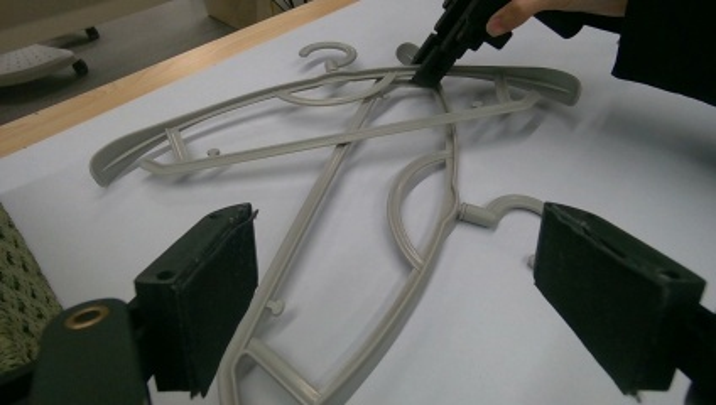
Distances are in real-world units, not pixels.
Prompt: What is the distance between the spot at <683, 313> and the spot at <434, 377>, measured point to point?
Response: 0.161 metres

Prompt: How much more distant than the spot at <683, 313> is the spot at <362, 318>?
Response: 0.163 metres

Prompt: What's the depth of the spot at <174, 63> in this frame?
Response: 0.464 metres

